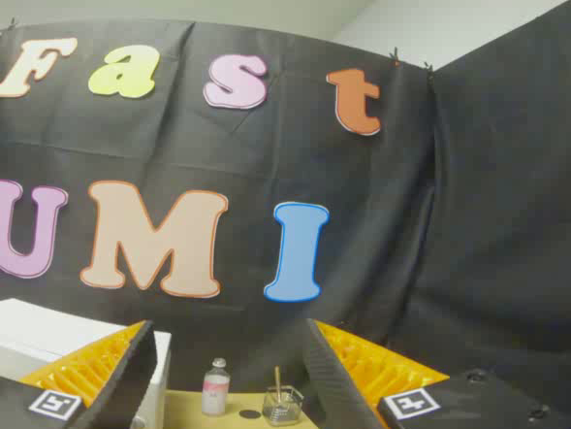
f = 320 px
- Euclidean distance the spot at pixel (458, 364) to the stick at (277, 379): 0.503m
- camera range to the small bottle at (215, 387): 0.619m
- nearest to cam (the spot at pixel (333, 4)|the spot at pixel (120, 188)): the spot at pixel (120, 188)
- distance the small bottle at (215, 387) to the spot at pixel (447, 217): 0.835m
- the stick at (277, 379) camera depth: 0.712m
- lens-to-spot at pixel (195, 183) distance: 0.805m
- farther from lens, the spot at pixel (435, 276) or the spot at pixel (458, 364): the spot at pixel (435, 276)
